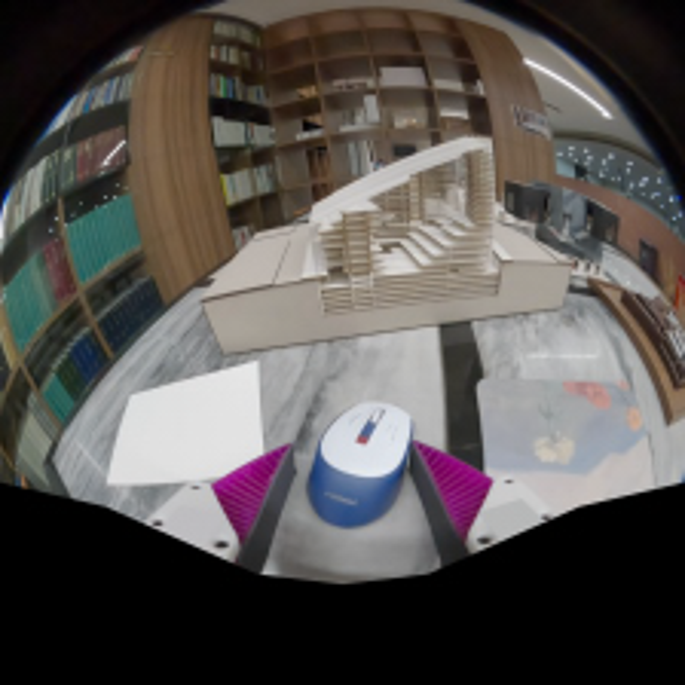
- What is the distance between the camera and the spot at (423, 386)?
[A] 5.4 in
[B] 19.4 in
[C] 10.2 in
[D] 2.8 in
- C
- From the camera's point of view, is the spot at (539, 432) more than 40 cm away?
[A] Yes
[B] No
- B
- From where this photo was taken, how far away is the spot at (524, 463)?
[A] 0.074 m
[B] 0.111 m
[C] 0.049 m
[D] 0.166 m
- D
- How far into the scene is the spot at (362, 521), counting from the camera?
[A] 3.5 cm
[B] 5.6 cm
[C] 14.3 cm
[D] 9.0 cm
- C
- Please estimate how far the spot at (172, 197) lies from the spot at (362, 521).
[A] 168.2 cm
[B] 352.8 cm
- A
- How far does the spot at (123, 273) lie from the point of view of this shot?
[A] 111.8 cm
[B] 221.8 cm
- A
